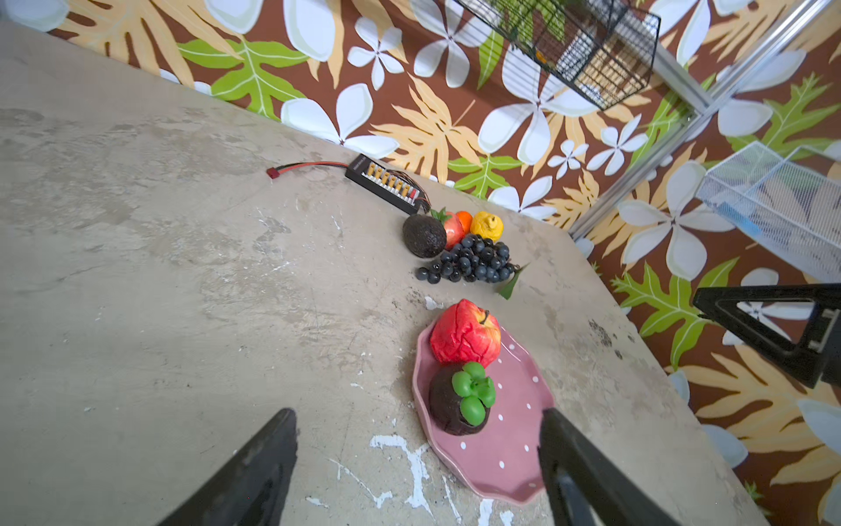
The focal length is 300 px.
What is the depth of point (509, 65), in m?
0.558
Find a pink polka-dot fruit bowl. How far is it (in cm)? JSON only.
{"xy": [492, 459], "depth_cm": 29.6}
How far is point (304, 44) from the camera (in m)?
0.481
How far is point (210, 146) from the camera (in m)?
0.399
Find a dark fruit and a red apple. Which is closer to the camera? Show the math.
Dark fruit: pixel (425, 234), depth ≈ 42.2 cm
Red apple: pixel (465, 338), depth ≈ 30.0 cm
Comparison: 30.0 < 42.2
Closer: red apple
